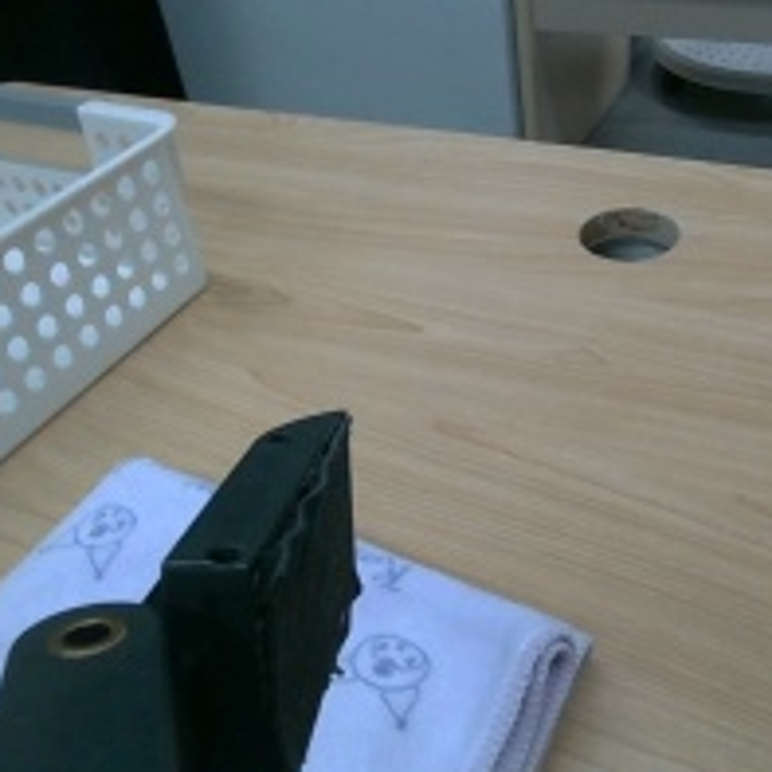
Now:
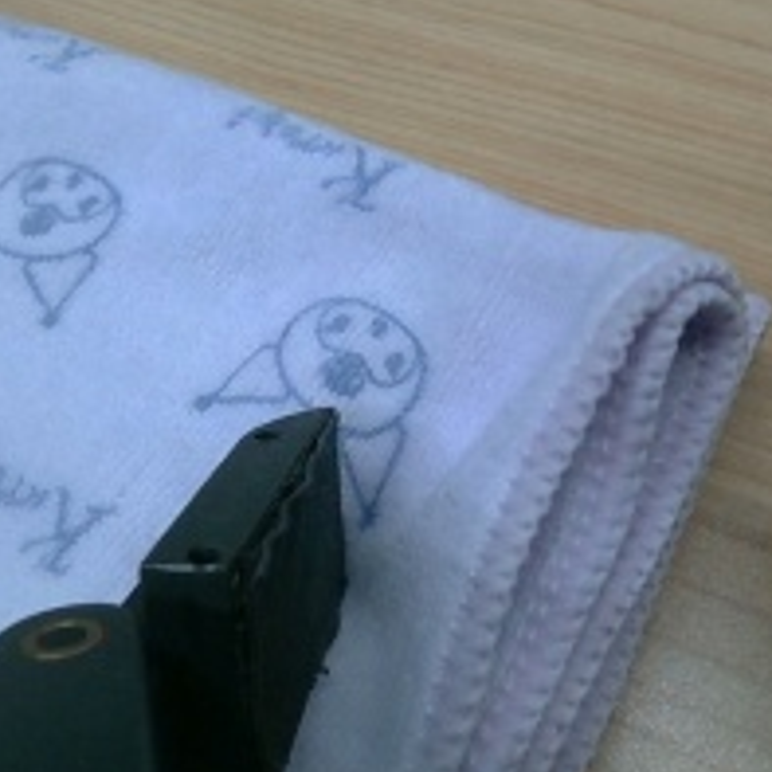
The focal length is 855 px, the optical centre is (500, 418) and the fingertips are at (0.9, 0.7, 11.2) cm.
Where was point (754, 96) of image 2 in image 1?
[594, 514]
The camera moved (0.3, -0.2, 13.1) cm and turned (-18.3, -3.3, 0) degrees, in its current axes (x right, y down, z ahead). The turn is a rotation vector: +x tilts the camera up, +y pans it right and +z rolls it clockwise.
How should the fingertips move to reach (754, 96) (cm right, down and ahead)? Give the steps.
In image 1: (594, 514)
Lens distortion: small
With the camera's turn undone = (594, 514) rotated by (18.3, 3.3, 0) degrees = (647, 238)
Parallax in y = 238 - 96 = 142 px
Pixels from centre = 238 - 418 = -180 px
Depth = (focal length × move down - pixels from centre × move ahead) / parallax = (855 × (-0.2) - (-180) × 13.1) / 142 = (-171 - (-2358)) / 142 = 2187 / 142 = 15.4 cm
Right of the camera = (x - centre x) × depth / focal length = (754 - 500) × 15.4 / 855 = 4.6 cm
Down from the camera = (y - centre y) × depth / focal length = (96 - 418) × 15.4 / 855 = -5.8 cm
From the fingertips = (right, down, depth) - fingertips = (4.6, -5.8, 15.4) - (0.9, 0.7, 11.2) = (3.7, -6.5, 4.2) cm
Between the fingers? no
